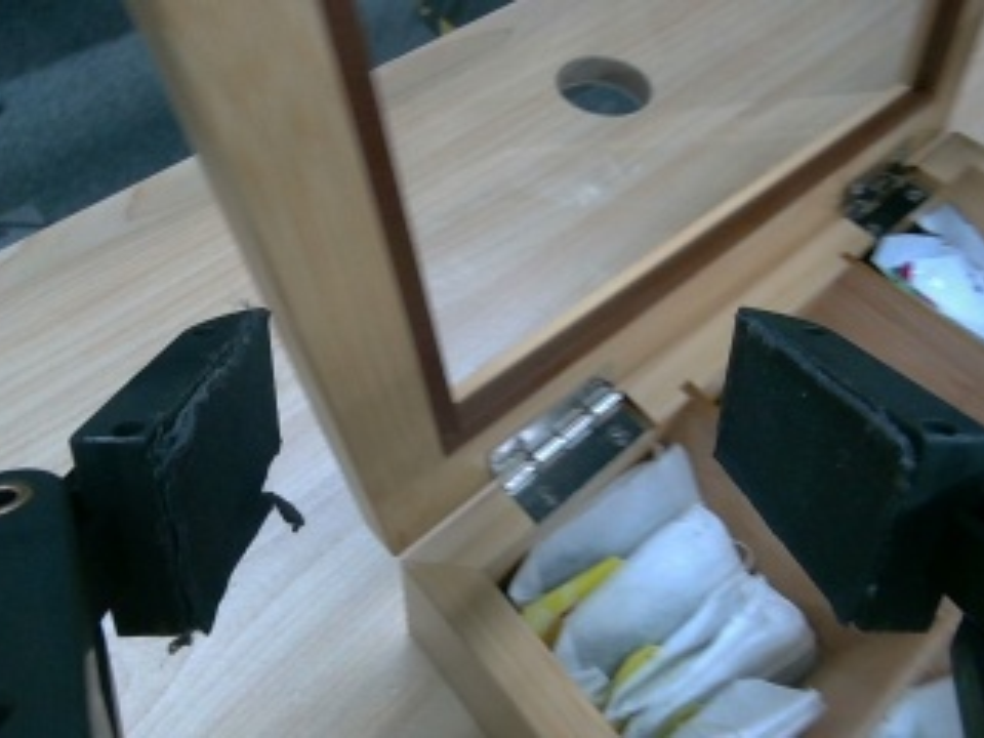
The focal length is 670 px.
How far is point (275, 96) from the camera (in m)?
0.08
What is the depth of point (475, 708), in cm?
17.3
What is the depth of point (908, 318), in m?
0.18
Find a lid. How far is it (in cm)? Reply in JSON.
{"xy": [567, 152], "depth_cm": 31.8}
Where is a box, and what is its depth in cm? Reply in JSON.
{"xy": [610, 152], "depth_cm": 31.9}
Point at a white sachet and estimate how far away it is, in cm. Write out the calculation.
Pixel: (653, 493)
Opposite edges: (586, 511), (620, 555)
Span in the image = sqrt((620 - 586)^2 + (555 - 511)^2) = 56 px
Real span ≈ 1.5 cm
Depth = focal length * real span / span in the image = 670 * 1.5 / 56 = 17.9 cm
